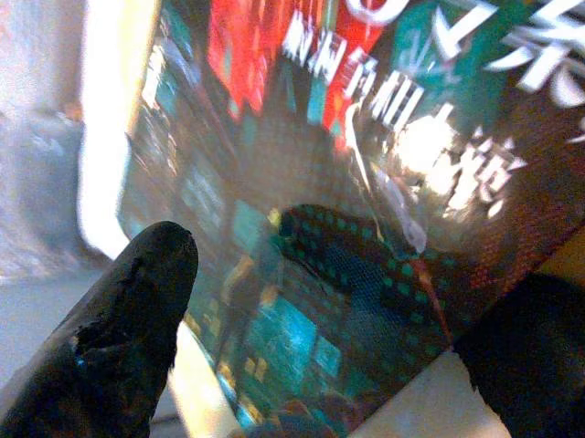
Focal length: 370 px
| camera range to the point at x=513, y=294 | 66 millimeters |
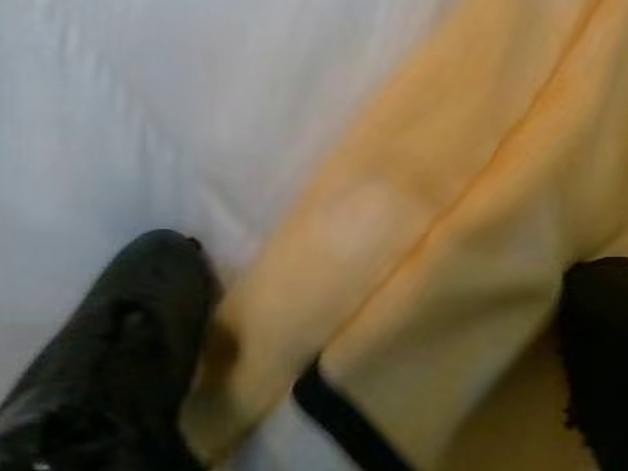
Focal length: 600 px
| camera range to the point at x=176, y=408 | 74 millimeters |
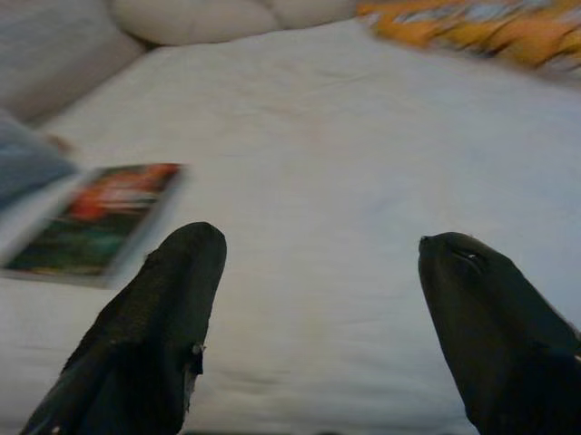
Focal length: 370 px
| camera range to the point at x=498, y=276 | 71 millimeters |
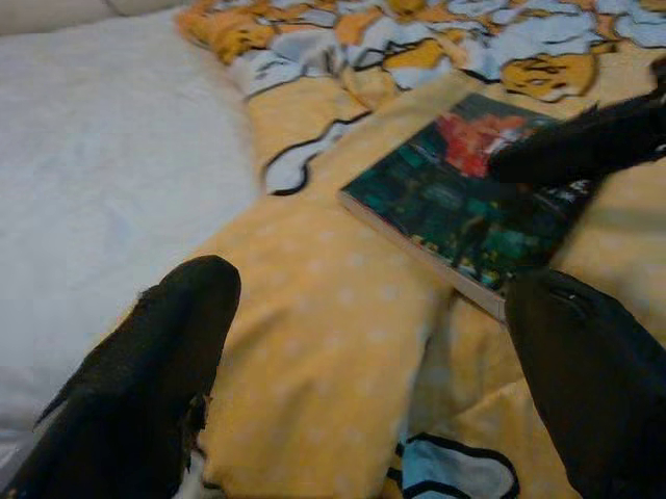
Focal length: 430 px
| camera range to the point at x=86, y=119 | 618 millimeters |
